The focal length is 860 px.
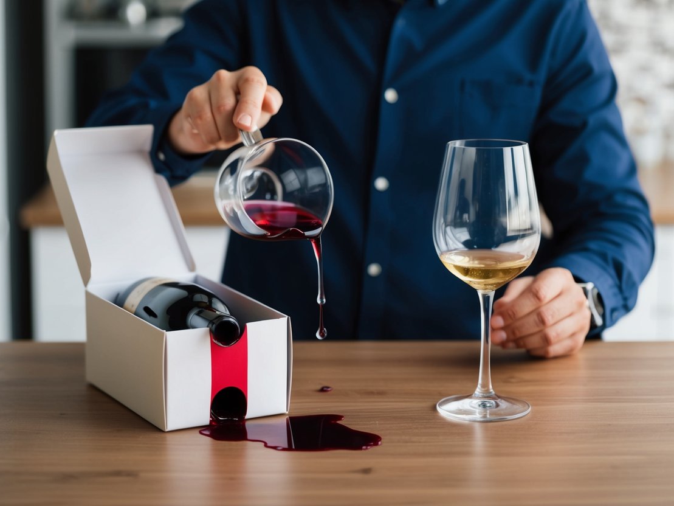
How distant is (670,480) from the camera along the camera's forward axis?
0.74 meters

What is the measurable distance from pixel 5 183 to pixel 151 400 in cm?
174

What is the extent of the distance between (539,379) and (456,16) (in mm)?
709

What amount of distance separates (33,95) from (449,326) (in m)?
1.80

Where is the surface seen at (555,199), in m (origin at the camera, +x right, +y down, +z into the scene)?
(0.37, -0.09, 1.47)

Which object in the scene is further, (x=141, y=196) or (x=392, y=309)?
(x=392, y=309)

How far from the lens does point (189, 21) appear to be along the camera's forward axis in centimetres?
154

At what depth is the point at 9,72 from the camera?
2.43m

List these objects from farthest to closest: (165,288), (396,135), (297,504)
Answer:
1. (396,135)
2. (165,288)
3. (297,504)

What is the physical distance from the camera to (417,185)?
4.77 ft

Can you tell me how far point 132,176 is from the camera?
3.69ft

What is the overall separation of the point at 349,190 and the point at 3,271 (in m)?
1.36

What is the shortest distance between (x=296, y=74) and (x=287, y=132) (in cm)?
10

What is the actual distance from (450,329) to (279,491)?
0.81 m

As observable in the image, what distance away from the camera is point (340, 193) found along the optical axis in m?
1.48

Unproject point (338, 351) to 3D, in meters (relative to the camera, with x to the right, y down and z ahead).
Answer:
(0.00, 0.13, 1.15)

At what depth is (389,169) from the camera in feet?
4.75

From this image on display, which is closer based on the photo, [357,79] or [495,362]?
[495,362]

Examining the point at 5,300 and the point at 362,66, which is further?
the point at 5,300

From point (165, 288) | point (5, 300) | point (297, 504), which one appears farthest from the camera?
point (5, 300)

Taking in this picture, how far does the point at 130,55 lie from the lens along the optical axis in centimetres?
266

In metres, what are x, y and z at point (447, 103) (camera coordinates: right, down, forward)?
(0.19, -0.25, 1.45)

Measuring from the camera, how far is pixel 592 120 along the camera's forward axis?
142cm
